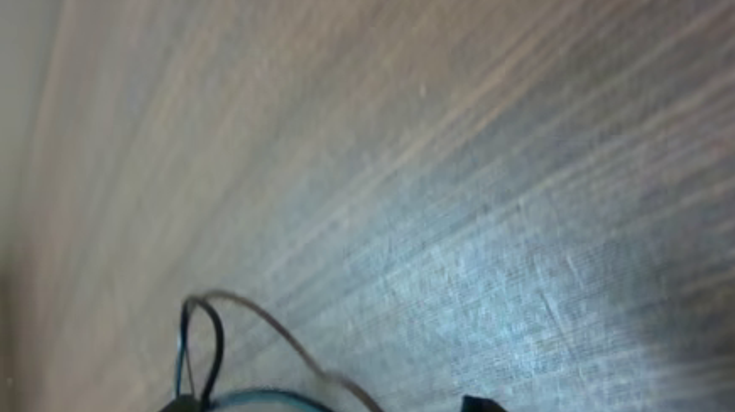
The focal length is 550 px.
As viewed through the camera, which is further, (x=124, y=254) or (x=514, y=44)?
(x=124, y=254)

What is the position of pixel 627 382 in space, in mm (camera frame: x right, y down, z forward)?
(51, 35, 110)

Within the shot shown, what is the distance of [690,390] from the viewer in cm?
10.1

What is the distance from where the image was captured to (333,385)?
0.182 m

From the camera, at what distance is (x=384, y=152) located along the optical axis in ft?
0.538

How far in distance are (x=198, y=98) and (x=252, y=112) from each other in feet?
0.179

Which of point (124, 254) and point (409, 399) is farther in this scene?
point (124, 254)

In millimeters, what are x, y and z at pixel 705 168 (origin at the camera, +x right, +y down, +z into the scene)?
(60, -7, 100)

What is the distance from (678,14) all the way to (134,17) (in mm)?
322

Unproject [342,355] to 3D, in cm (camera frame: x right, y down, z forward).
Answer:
(-0.9, 4.9, 17.9)

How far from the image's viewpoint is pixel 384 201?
0.164 metres

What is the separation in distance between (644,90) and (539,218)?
0.033m

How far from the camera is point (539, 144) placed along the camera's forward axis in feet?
0.410

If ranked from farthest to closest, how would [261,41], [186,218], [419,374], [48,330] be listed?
[48,330]
[186,218]
[261,41]
[419,374]

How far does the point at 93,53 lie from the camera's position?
0.411 metres

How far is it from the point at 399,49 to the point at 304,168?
0.057 m

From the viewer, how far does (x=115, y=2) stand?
36.7 centimetres

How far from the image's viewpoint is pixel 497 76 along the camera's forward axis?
0.134 m

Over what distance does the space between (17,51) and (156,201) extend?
1.147 ft

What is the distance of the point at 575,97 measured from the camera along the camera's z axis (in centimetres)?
11.9

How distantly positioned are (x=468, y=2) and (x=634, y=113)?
0.052m

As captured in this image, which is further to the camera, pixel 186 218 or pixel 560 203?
pixel 186 218

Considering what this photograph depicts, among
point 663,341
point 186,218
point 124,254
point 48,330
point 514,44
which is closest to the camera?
point 663,341
